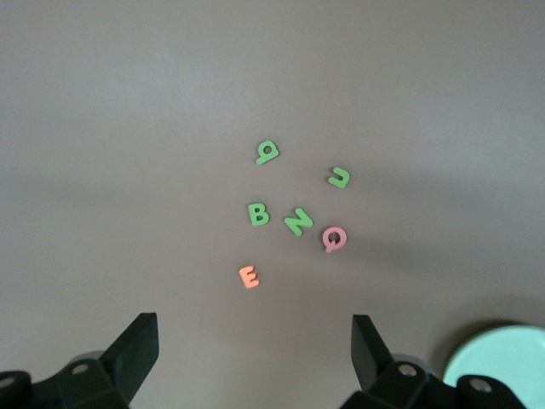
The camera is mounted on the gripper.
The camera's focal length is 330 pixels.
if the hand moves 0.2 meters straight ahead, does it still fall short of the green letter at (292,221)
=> Yes
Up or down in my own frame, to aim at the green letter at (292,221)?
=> Up
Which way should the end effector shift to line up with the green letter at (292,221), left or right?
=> Right
